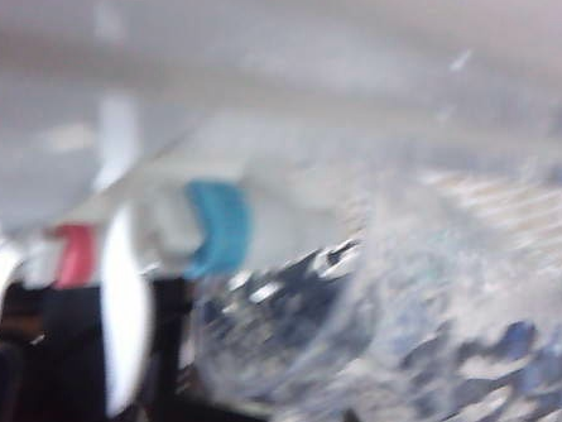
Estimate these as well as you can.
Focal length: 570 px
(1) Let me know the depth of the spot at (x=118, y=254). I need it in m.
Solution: 0.119
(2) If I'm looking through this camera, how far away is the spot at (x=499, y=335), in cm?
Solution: 14.7
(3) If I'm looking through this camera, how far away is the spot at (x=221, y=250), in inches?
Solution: 5.2
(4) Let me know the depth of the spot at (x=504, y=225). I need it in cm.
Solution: 29.1
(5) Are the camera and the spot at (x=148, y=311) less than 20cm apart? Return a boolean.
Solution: True
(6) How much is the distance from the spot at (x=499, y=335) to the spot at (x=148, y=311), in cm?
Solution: 8.9
